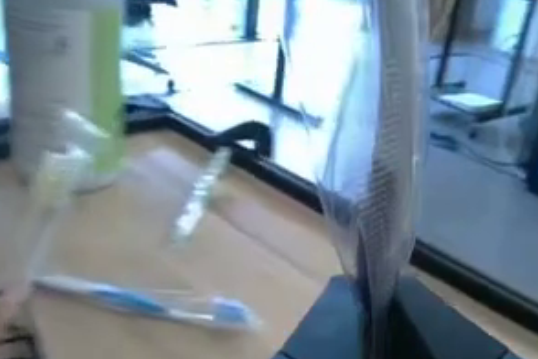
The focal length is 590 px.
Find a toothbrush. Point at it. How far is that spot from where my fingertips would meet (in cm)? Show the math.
Where the fingertips would meet: pixel (382, 294), depth ≈ 10.9 cm
Toothbrush: pixel (225, 314), depth ≈ 44.2 cm
Forward = object depth − fingertip depth = 44.2 − 10.9 = 33.3 cm
Right of the fingertips ≈ -8.5 cm
Down from the fingertips ≈ 7.1 cm
Straight-line distance = √(forward² + right² + down²) = √(33.3² + (-8.5)² + 7.1²) = 35.1 cm
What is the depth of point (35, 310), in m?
0.434
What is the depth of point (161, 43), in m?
3.878
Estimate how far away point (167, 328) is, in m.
0.438
